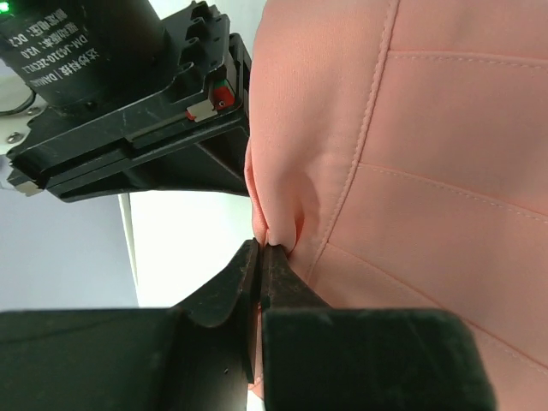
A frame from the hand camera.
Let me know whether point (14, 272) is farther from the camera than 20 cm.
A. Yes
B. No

A

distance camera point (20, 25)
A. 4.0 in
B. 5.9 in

A

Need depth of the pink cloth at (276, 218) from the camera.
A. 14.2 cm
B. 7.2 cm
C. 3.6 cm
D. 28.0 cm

A

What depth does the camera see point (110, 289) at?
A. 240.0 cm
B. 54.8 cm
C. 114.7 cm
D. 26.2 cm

B

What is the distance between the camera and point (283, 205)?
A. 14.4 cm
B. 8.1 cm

A

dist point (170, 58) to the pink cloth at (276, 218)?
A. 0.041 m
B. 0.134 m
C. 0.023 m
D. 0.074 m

D

